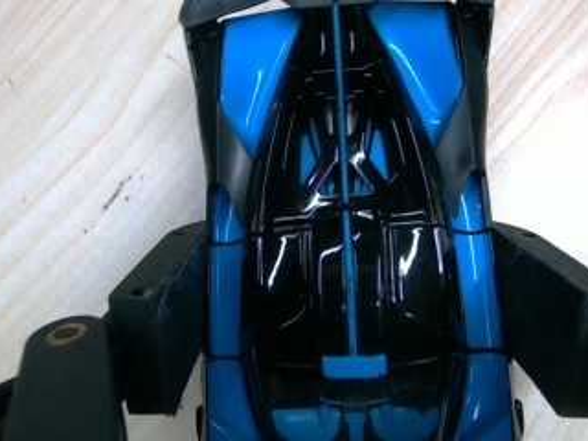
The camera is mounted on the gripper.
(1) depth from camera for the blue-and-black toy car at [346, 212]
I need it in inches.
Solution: That's 2.9 in.
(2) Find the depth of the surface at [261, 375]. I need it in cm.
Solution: It's 7.5 cm away.
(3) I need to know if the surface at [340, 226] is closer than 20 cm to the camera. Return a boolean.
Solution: true
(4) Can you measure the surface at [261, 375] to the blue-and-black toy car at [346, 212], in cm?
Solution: That's roughly 3.4 cm.
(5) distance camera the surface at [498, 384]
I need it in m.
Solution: It's 0.070 m away.
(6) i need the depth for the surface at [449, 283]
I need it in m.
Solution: Maybe 0.073 m.
